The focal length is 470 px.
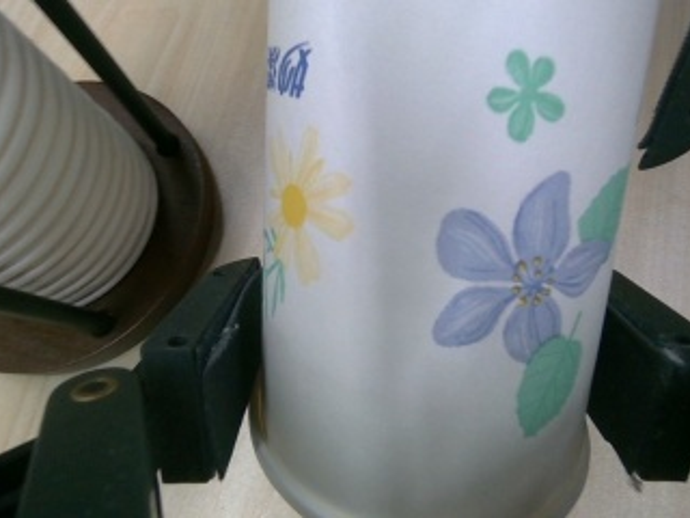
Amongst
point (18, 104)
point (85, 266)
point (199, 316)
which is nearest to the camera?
point (199, 316)

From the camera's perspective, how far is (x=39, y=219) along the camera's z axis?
0.116m

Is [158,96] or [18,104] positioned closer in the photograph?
[18,104]

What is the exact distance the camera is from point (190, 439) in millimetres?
68

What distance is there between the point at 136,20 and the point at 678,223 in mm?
228

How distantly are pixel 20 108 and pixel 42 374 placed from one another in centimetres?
9.0

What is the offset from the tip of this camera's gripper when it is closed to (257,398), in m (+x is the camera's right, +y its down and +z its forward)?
(-0.028, 0.015, -0.036)

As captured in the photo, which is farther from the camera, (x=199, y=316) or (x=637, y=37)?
(x=199, y=316)

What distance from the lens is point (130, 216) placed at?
0.479 ft

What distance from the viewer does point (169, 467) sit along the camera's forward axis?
2.73 inches

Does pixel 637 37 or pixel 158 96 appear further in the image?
pixel 158 96

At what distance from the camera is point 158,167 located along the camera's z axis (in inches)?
6.51

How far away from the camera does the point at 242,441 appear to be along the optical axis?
148 mm

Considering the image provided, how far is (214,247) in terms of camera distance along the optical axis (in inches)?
6.62

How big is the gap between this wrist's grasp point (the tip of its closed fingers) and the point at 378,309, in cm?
6.2

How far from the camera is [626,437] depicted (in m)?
0.065

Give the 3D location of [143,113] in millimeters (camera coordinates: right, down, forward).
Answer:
(-63, -45, 147)

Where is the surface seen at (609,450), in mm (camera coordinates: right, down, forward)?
(79, 57, 136)

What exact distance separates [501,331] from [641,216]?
0.139 meters

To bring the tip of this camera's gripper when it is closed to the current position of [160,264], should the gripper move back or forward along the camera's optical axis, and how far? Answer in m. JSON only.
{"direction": "forward", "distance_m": 0.042}

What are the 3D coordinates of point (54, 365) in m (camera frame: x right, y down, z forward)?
(-0.091, 0.033, 0.149)

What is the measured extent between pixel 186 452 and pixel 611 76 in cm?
7.2

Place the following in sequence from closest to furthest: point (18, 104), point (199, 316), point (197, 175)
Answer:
point (199, 316) < point (18, 104) < point (197, 175)

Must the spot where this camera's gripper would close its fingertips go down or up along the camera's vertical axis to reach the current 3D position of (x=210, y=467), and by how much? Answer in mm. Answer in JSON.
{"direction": "down", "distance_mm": 23}

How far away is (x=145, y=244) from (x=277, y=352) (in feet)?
0.361

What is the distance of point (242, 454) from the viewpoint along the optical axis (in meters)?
0.147
